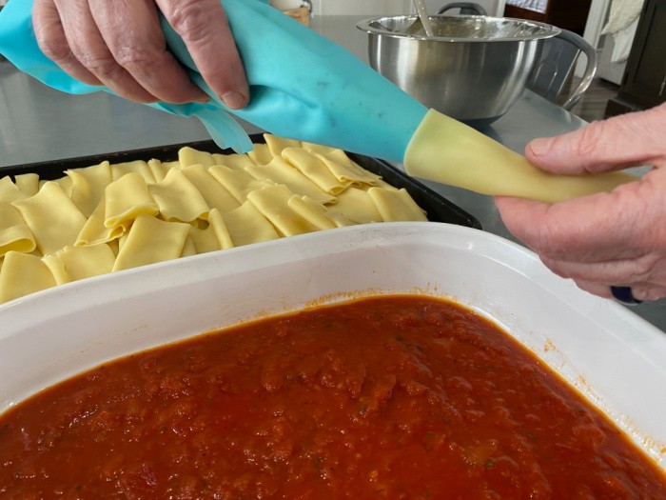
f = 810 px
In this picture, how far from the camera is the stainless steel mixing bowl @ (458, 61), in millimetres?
Roughly 961 millimetres from the viewpoint.

